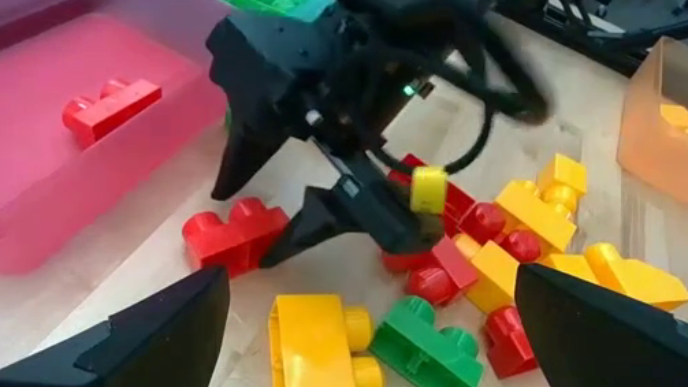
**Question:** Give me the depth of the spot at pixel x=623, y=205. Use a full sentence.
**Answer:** Seen from the camera, the spot at pixel x=623, y=205 lies at a depth of 0.455 m.

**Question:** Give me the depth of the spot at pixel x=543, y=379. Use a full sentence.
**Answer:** Seen from the camera, the spot at pixel x=543, y=379 lies at a depth of 0.304 m.

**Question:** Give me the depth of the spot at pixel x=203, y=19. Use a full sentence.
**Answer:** Seen from the camera, the spot at pixel x=203, y=19 lies at a depth of 0.378 m.

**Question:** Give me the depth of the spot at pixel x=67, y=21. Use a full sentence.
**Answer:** Seen from the camera, the spot at pixel x=67, y=21 lies at a depth of 0.393 m.

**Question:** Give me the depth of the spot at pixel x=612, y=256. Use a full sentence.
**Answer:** Seen from the camera, the spot at pixel x=612, y=256 lies at a depth of 0.353 m.

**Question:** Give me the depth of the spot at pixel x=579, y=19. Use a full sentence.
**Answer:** Seen from the camera, the spot at pixel x=579, y=19 lies at a depth of 0.688 m.

